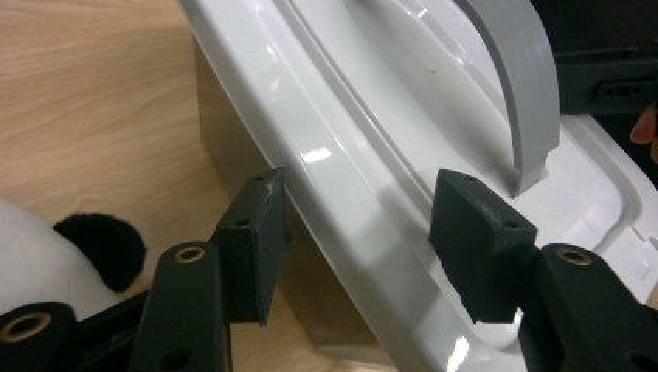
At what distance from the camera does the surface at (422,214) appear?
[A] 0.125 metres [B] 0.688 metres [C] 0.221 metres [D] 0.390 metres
[A]
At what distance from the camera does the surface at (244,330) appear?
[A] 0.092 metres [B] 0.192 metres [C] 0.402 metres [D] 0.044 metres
[B]
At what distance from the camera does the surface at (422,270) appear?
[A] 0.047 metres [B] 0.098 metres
[B]
